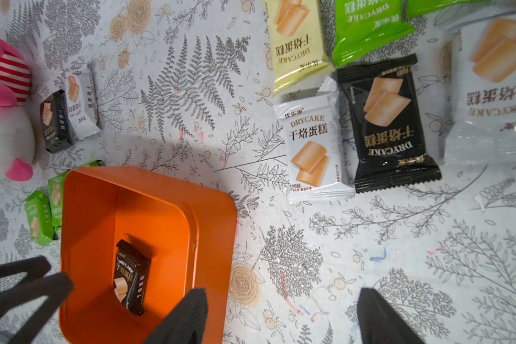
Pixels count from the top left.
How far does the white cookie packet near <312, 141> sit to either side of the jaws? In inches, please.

0.9 in right

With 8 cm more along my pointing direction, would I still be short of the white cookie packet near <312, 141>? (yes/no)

Yes

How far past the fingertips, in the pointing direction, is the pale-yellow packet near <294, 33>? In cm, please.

14.8 cm

